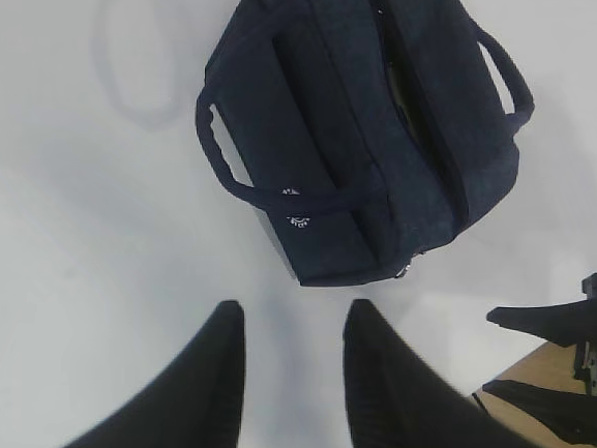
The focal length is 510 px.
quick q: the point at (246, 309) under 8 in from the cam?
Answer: No.
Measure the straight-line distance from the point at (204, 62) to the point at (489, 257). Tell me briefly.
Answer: About 14.5 in, straight-line.
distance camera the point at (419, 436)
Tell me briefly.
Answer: The point at (419, 436) sits about 2.7 in away.
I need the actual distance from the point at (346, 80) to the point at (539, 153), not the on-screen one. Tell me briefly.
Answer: Around 13.5 in, point to point.
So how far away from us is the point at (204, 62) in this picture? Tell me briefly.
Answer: Approximately 19.6 in.
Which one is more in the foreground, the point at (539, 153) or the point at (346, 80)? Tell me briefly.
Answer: The point at (346, 80), by the look of it.
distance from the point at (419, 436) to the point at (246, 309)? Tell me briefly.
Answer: ~16.8 in
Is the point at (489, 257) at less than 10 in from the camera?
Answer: No.
